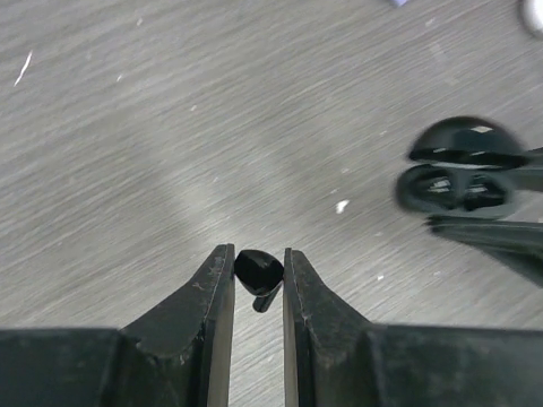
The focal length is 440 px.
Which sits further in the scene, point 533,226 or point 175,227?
point 175,227

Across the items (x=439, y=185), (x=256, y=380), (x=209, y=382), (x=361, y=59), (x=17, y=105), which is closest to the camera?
(x=209, y=382)

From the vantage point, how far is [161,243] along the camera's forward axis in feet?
0.997

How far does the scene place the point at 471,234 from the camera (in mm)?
188

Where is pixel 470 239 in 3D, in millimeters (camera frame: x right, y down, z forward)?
(85, 15, 190)

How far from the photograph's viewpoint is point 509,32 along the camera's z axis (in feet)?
1.257

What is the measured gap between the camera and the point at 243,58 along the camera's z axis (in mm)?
324

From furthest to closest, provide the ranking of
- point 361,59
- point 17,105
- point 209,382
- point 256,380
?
1. point 361,59
2. point 256,380
3. point 17,105
4. point 209,382

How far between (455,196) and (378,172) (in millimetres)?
172

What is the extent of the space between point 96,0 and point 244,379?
28.4cm

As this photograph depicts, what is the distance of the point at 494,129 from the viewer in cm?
17.0

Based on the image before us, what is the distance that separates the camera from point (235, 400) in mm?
311

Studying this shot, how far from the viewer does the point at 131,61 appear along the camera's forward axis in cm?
30.5

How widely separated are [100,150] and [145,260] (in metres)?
0.080

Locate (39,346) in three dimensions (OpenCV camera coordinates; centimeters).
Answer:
(-1.8, 1.1, 3.3)

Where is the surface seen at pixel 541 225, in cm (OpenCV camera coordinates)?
(11.0, 0.9, 18.1)

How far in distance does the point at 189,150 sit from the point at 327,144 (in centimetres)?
10.4

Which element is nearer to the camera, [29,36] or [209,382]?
[209,382]

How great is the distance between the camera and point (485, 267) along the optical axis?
366mm

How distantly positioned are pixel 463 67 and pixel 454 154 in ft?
0.778

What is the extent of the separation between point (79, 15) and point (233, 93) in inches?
4.59

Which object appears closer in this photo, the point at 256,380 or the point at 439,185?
the point at 439,185

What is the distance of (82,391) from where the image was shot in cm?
3.1
